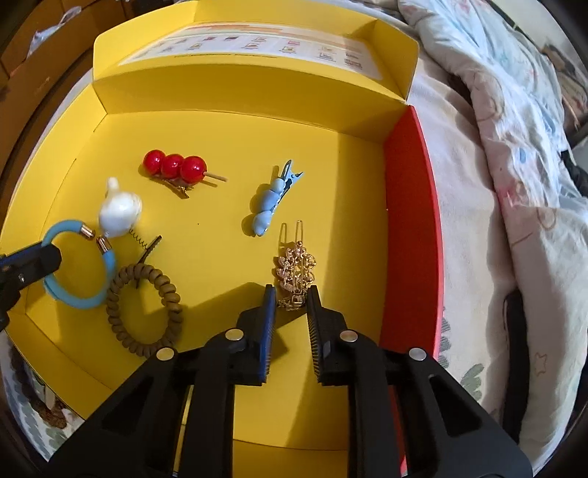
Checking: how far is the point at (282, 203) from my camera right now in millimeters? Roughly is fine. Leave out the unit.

150

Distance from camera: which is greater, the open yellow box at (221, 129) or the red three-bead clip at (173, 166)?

open yellow box

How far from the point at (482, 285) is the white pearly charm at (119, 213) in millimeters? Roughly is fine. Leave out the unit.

300

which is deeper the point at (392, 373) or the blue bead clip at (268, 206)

blue bead clip at (268, 206)

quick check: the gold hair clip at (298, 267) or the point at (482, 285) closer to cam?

gold hair clip at (298, 267)

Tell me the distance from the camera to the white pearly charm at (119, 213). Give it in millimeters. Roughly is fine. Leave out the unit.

108

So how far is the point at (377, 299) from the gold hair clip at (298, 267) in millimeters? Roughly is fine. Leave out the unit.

56

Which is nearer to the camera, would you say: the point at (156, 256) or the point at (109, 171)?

point at (156, 256)

